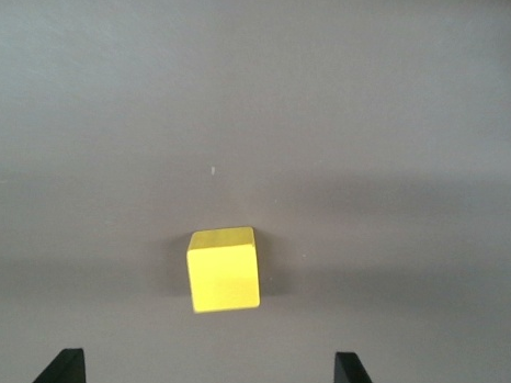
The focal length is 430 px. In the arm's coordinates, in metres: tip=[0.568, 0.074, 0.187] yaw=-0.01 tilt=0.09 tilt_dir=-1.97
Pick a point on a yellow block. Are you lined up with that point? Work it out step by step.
Yellow block: pixel (225, 268)
Going straight down, the gripper lands at: (231, 249)
Gap right in the picture ≈ -0.006 m
Gap up in the picture ≈ -0.014 m
Picture right, in the arm's axes = (cos(yaw), sin(yaw)) = (cos(-0.01), sin(-0.01)) = (1.000, -0.010)
Picture up, in the arm's axes = (-sin(yaw), cos(yaw)) = (0.010, 1.000)
Move = gap right × picture right + gap up × picture up = -0.006 × (1.000, -0.010) + (-0.014) × (0.010, 1.000) = (-0.006, -0.014) m
Goal = tip + move = (0.568, 0.074) + (-0.006, -0.014) = (0.562, 0.060) m
Distance to move = √((-0.006)² + (-0.014)²) = 0.015 m
Lined up (within 0.02 m)? 0.015 < 0.02, so yes
